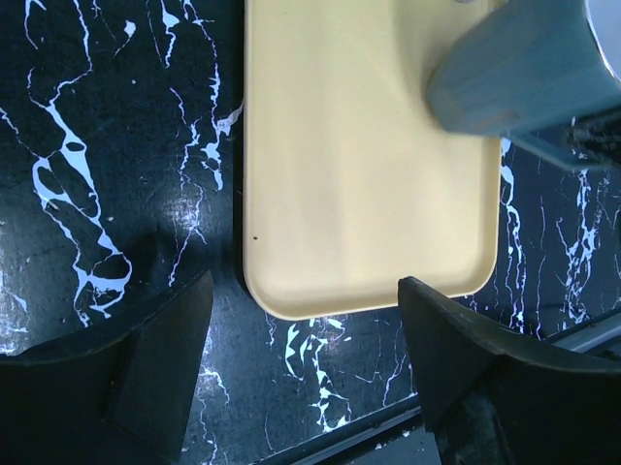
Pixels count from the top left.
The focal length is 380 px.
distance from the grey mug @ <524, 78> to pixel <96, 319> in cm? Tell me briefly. About 27.0 centimetres, straight-line.
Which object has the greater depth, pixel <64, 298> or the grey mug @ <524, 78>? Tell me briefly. Farther: the grey mug @ <524, 78>
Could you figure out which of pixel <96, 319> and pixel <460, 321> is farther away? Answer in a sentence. Pixel <96, 319> sits farther back.
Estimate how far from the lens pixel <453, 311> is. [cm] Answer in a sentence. It's about 10.5 centimetres away.
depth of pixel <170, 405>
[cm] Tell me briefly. Depth: 10.3 centimetres.
